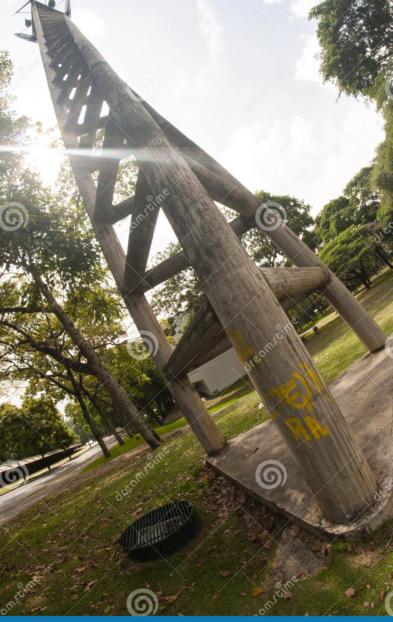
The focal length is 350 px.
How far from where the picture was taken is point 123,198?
17341 mm

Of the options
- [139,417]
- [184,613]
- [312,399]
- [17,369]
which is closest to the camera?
[312,399]

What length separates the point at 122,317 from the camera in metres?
13.0

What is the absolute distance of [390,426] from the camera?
3444mm

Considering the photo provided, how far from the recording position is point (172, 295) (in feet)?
84.0

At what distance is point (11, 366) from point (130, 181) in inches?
448

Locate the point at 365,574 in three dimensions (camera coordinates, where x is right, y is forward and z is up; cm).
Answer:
(110, 232, -170)

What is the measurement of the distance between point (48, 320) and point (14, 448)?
3622 cm

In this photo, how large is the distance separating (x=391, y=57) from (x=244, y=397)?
1932 centimetres

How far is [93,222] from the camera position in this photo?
237 inches

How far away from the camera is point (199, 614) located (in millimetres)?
2987

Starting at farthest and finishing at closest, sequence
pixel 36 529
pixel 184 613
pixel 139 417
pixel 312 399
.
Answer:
pixel 139 417 > pixel 36 529 > pixel 184 613 > pixel 312 399

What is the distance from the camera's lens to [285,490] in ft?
11.7

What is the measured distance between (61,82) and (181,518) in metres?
7.53

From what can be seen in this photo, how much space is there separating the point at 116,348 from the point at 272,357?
21459 millimetres

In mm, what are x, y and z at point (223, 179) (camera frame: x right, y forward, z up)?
(422, 5324, 2083)

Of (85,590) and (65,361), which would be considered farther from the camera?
(65,361)

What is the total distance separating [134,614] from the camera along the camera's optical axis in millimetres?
3423

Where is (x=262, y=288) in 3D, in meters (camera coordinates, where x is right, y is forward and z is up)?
(0.54, 2.83, 0.19)

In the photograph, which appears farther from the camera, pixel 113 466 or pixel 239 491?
pixel 113 466

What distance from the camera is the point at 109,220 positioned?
598 centimetres

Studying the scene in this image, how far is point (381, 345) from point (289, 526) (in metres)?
3.71

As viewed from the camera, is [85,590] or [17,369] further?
[17,369]
